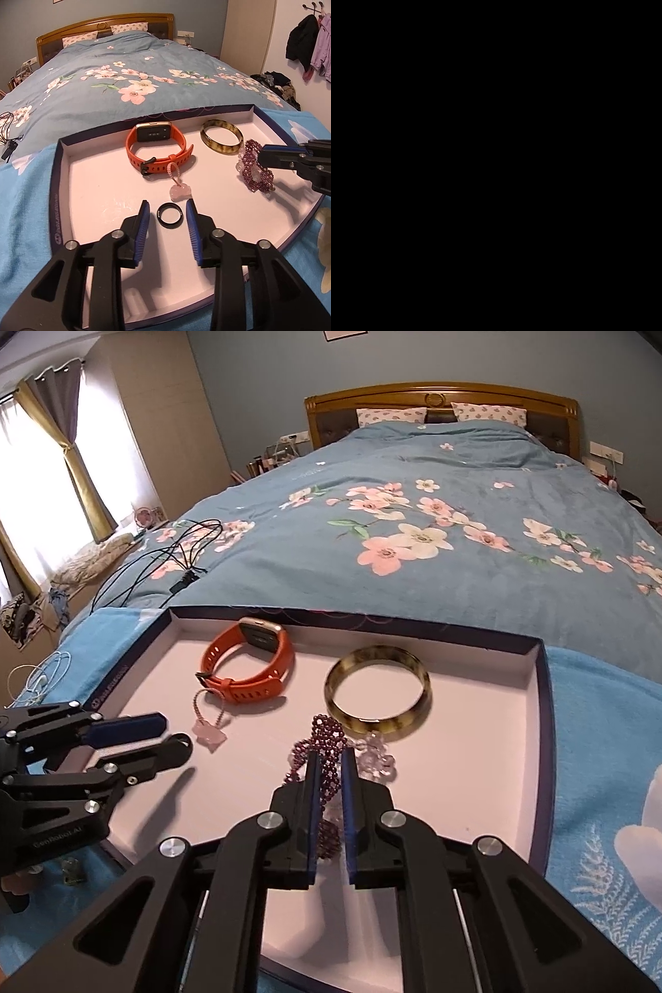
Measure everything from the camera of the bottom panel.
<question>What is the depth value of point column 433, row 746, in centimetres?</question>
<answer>Approx. 15.1 centimetres</answer>
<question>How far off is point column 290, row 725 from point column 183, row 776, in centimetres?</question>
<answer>Approx. 7.4 centimetres</answer>
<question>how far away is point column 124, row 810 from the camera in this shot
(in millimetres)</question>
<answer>Approx. 154 millimetres</answer>
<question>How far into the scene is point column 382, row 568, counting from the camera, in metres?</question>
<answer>Approx. 0.392 metres</answer>
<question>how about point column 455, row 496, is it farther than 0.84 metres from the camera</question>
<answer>No</answer>
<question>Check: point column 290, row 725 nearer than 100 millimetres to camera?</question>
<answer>No</answer>
